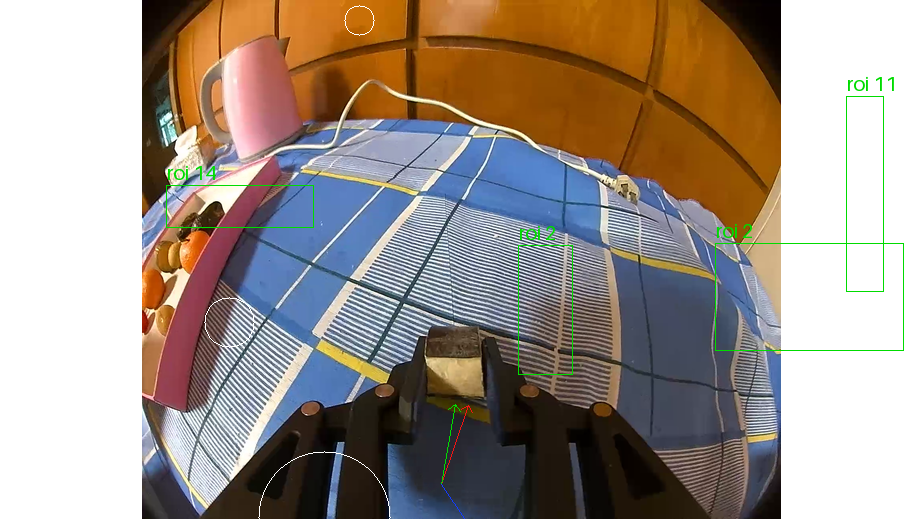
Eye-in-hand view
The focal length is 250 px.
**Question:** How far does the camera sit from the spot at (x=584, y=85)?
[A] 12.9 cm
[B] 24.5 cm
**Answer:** [B]

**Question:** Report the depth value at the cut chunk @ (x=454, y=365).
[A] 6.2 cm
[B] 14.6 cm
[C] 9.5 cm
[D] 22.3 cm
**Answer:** [C]

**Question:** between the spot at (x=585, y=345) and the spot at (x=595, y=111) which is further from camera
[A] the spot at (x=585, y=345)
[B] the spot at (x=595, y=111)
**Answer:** [B]

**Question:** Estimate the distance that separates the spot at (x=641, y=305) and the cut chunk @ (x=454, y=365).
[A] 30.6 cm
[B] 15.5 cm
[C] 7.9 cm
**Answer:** [B]

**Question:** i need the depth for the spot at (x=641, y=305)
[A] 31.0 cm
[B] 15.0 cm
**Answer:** [B]

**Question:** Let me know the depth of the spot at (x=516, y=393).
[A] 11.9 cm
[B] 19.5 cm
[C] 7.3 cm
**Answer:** [C]

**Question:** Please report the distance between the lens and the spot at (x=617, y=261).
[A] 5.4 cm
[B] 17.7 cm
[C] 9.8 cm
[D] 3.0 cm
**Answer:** [B]

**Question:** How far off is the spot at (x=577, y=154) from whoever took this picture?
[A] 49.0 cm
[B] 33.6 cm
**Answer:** [B]

